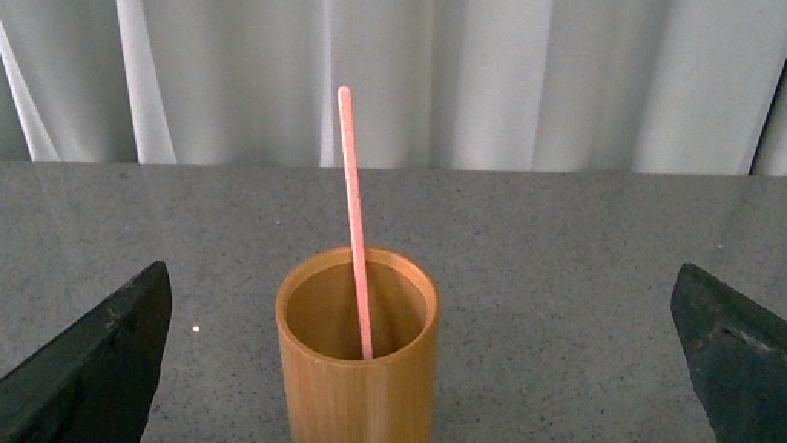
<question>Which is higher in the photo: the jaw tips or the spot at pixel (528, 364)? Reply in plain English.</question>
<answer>In the photo, the jaw tips appear higher than the spot at pixel (528, 364).</answer>
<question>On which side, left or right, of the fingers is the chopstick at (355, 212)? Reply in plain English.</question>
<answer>The side of the gripper that the chopstick at (355, 212) is on is the left.</answer>
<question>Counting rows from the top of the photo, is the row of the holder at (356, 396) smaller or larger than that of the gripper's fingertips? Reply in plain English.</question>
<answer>The row number is larger for the holder at (356, 396).</answer>
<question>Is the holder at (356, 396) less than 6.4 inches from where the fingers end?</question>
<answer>No.</answer>
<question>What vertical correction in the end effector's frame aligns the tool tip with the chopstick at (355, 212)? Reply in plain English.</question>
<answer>The TCP, moving up or down in the end effector's frame to center on the chopstick at (355, 212), needs to go 128 millimetres down.</answer>
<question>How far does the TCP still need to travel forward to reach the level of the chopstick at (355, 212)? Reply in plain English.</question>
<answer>Along the tool axis, the chopstick at (355, 212) sits beyond the tool tip by 192 millimetres.</answer>
